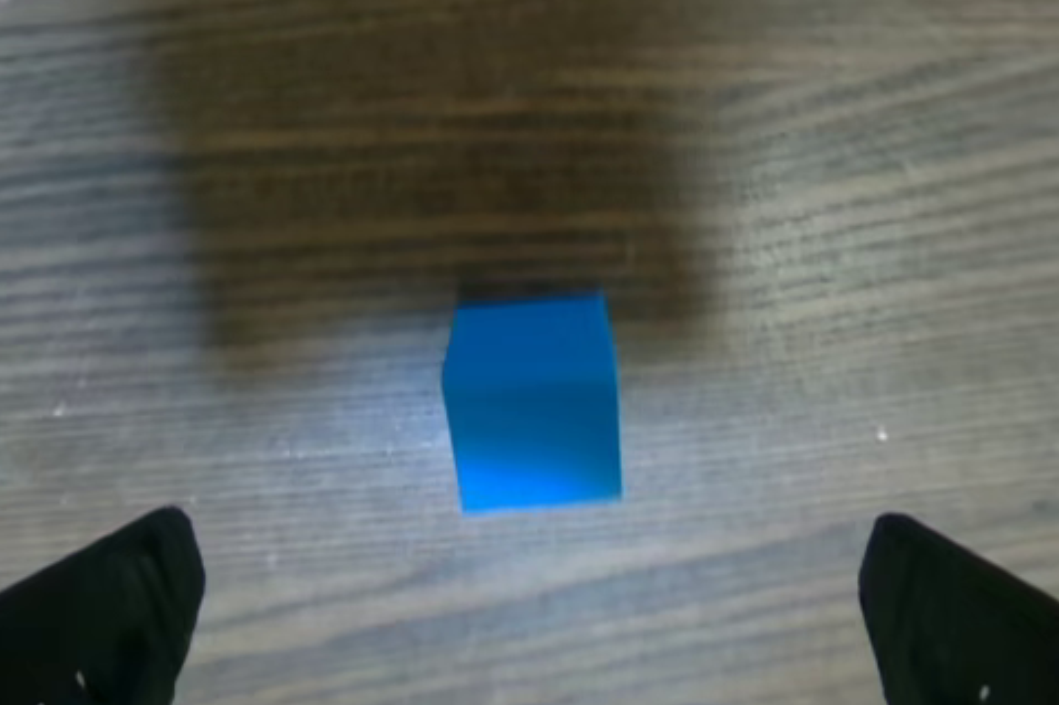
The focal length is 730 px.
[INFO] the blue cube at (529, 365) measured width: 2.5 cm.
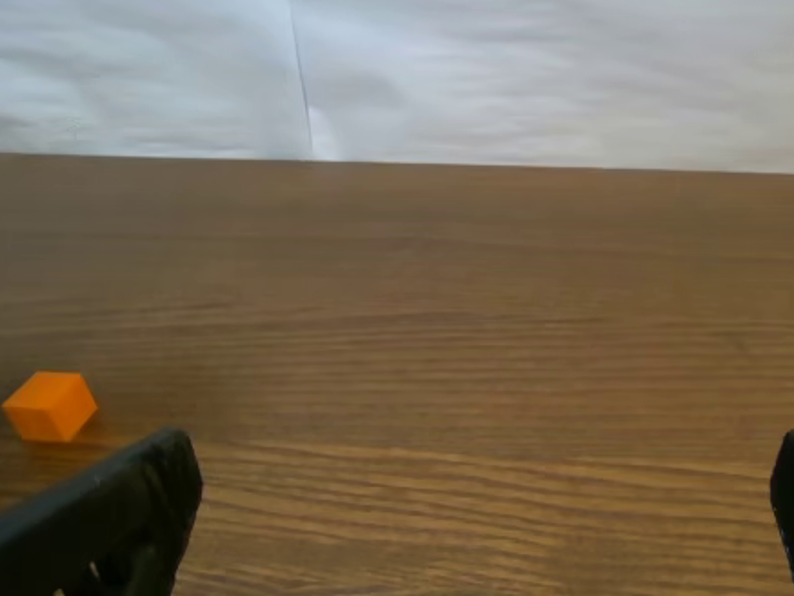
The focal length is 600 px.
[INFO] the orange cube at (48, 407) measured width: 4.4 cm.
